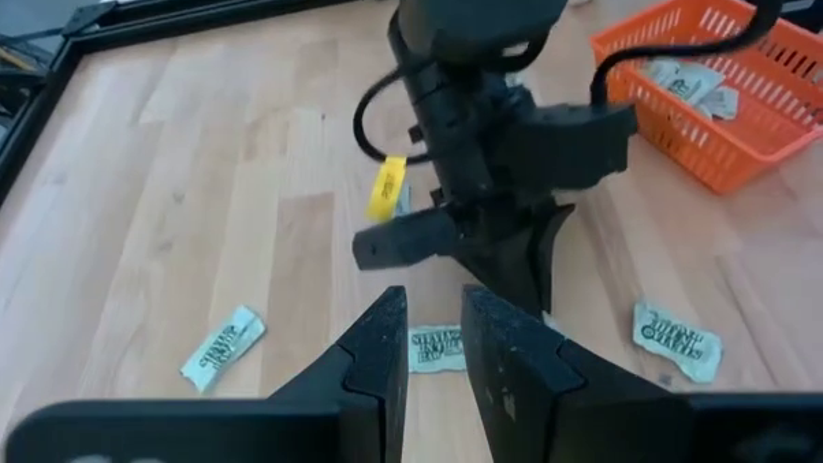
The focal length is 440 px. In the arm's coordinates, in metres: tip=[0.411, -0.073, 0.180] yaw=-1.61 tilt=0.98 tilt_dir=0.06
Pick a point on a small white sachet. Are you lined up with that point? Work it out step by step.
Small white sachet: pixel (676, 340)
Where the gripper would land, going straight down: (453, 436)
Error right in the image: about 0.137 m
Error up in the image: about 0.046 m
Image right, in the arm's axes = (cos(yaw), sin(yaw)) = (cos(-1.61), sin(-1.61)) = (-0.039, -0.999)
Image up, in the arm's axes = (-sin(yaw), cos(yaw)) = (0.999, -0.039)
Move = error right * image right + error up * image up = 0.137 * (-0.039, -0.999) + 0.046 * (0.999, -0.039) = (0.041, -0.139) m
Goal = tip + move = (0.411, -0.073) + (0.041, -0.139) = (0.452, -0.212) m
Length of the move = sqrt(0.041^2 + (-0.139)^2) = 0.145 m
Lined up (within 0.02 m)? 0.145 >= 0.02, so no
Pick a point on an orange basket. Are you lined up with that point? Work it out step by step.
Orange basket: pixel (723, 149)
Where the gripper would land, going straight down: (453, 436)
Error right in the image: about 0.186 m
Error up in the image: about 0.151 m
Image right, in the arm's axes = (cos(yaw), sin(yaw)) = (cos(-1.61), sin(-1.61)) = (-0.039, -0.999)
Image up, in the arm's axes = (-sin(yaw), cos(yaw)) = (0.999, -0.039)
Move = error right * image right + error up * image up = 0.186 * (-0.039, -0.999) + 0.151 * (0.999, -0.039) = (0.144, -0.192) m
Goal = tip + move = (0.411, -0.073) + (0.144, -0.192) = (0.555, -0.265) m
Length of the move = sqrt(0.144^2 + (-0.192)^2) = 0.240 m
Lined up (within 0.02 m)? 0.240 >= 0.02, so no
